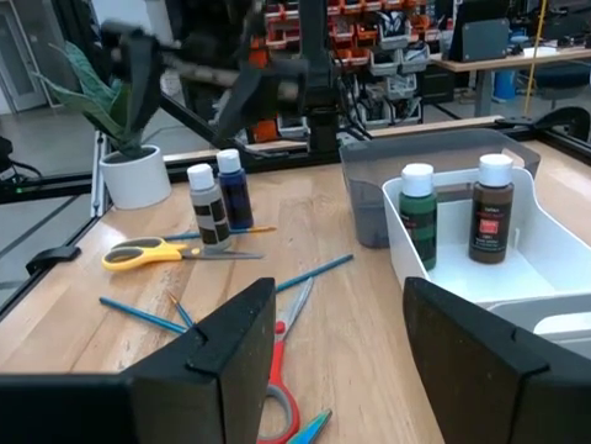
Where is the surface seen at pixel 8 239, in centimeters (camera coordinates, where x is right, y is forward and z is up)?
(-194.3, 266.3, -12.1)

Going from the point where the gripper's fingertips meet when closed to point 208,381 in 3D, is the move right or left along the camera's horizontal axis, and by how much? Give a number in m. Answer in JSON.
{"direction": "left", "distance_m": 0.023}

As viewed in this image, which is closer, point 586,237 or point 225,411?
point 225,411

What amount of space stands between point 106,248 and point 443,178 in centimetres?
41.8

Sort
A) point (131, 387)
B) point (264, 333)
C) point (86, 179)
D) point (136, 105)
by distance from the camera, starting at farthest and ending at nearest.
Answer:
point (86, 179) > point (136, 105) > point (264, 333) > point (131, 387)

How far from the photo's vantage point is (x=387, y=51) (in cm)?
217.1

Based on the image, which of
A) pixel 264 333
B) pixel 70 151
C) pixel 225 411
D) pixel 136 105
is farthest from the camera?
pixel 70 151

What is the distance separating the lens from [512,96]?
348.9cm

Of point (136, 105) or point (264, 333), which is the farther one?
point (136, 105)

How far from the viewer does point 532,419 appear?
2.18 inches

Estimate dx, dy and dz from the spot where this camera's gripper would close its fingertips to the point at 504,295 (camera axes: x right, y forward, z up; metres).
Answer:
(0.167, 0.227, -0.044)

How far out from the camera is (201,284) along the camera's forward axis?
412 millimetres

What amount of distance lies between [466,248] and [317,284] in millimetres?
158

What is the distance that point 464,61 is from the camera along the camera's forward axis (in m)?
2.204

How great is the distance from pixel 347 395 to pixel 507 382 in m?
0.230

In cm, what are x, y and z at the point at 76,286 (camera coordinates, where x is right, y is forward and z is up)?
(-24.1, 43.6, -7.1)

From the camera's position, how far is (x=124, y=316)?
1.240ft

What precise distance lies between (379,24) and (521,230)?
2.031m

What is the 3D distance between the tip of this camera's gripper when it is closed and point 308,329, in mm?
235

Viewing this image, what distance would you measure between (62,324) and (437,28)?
8.763 ft

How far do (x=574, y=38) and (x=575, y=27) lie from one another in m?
0.116

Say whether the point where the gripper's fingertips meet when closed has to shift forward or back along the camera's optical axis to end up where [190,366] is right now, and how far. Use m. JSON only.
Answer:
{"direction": "back", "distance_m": 0.049}

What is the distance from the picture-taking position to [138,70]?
32.5 centimetres

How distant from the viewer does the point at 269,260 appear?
0.438 meters

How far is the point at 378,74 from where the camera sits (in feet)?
7.233

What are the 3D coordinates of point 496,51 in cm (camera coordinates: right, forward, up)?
(112.7, 220.4, 95.5)

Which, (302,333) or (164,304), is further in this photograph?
(164,304)
